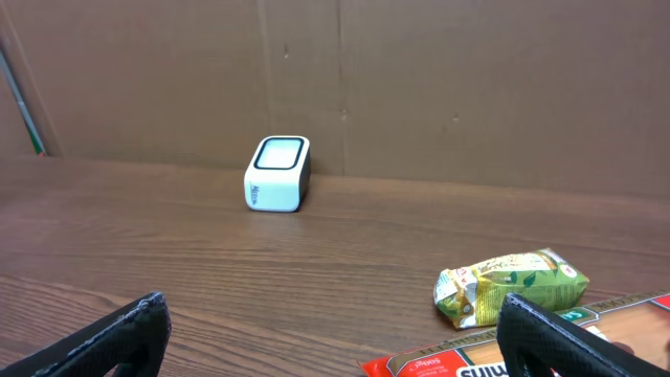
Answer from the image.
How far off are the gripper fingertips from the white barcode scanner @ (277, 173)? Report lengths in millimetres. Leave out the unit. Answer: 440
Is the green printed package @ (534, 273) positioned less than 700 mm from the arm's fingertips? Answer yes or no. Answer: yes
